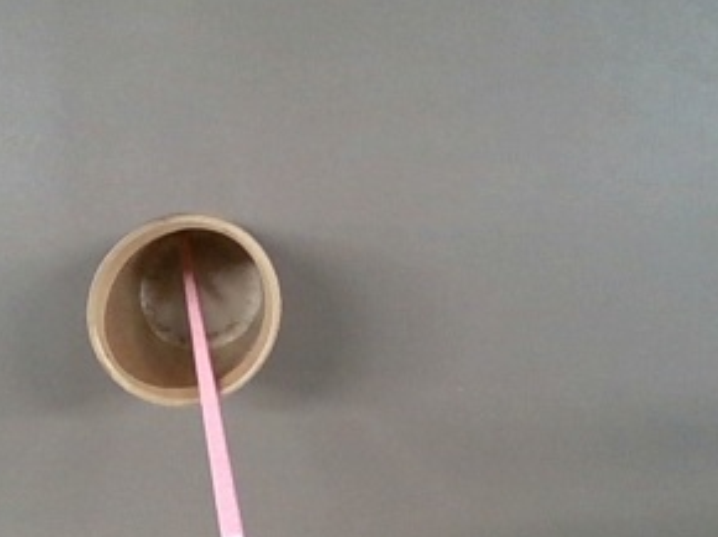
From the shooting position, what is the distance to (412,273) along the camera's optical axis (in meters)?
0.532

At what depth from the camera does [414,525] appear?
541mm

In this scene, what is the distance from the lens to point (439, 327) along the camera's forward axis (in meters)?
0.535

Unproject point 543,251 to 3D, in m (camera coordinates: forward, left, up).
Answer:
(0.539, -0.098, 0.008)

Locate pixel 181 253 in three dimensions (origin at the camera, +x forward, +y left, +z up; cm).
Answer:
(48.9, 9.1, 0.8)

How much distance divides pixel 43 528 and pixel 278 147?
252 millimetres

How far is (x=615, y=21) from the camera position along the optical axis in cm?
53.6

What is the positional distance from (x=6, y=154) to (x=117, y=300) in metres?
0.127

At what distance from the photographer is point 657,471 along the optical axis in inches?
21.77

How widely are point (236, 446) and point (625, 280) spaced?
23.1 cm

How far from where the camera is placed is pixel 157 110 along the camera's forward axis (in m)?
0.513

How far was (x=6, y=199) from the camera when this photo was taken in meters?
0.507

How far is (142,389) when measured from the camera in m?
0.397

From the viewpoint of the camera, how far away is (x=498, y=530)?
0.546m

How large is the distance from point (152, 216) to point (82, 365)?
9.1cm

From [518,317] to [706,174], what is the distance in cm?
12.4

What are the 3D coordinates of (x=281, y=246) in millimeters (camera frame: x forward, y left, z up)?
(524, 43, 12)
